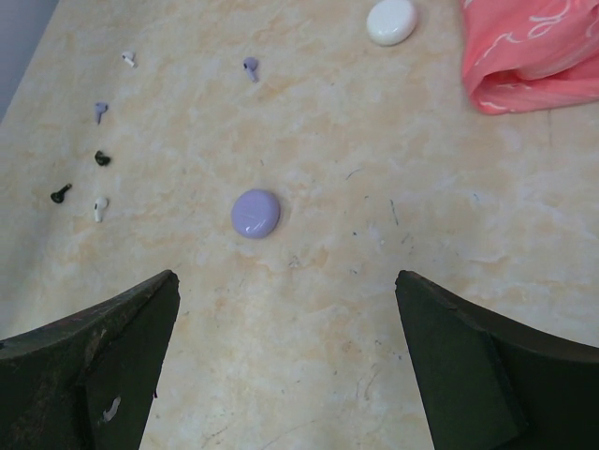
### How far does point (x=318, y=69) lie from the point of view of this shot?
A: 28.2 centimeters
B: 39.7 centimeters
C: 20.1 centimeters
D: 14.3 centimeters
B

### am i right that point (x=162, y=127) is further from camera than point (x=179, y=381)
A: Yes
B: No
A

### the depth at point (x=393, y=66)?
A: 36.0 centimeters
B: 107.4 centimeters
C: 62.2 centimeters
A

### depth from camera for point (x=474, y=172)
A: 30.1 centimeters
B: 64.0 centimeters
A

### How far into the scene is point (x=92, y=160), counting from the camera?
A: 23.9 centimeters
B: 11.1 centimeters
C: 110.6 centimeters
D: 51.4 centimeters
D

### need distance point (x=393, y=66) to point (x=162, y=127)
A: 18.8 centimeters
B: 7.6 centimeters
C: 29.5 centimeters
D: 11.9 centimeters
C

